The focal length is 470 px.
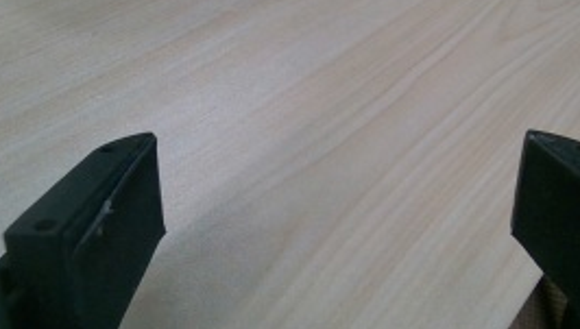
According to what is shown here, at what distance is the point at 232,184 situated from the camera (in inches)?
5.86

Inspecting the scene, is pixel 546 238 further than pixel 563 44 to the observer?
No

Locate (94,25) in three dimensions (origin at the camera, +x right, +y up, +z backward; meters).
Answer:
(-0.066, 0.047, -0.157)

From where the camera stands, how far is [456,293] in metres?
0.155

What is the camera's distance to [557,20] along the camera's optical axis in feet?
0.770

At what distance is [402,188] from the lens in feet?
0.545

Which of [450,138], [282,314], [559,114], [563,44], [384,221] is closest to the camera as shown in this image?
[282,314]

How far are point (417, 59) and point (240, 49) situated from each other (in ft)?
0.246

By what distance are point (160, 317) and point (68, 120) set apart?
0.064 m

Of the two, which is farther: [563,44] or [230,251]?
[563,44]

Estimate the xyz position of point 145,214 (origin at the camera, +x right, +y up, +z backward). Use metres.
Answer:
(-0.028, -0.010, -0.092)

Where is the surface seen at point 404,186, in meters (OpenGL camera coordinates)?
(0.040, -0.007, -0.167)

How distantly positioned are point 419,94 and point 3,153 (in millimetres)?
145

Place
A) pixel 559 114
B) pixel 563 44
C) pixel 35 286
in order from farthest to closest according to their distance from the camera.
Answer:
1. pixel 563 44
2. pixel 559 114
3. pixel 35 286

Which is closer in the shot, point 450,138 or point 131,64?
point 131,64

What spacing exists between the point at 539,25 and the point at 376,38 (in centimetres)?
9.7

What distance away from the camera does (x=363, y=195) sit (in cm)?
16.1

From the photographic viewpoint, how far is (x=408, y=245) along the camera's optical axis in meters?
0.158

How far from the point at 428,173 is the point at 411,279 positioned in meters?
0.040

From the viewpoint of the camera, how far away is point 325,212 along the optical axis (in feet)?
0.505

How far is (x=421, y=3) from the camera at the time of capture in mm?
210

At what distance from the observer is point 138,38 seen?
160 millimetres

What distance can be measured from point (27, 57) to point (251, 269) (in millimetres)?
96
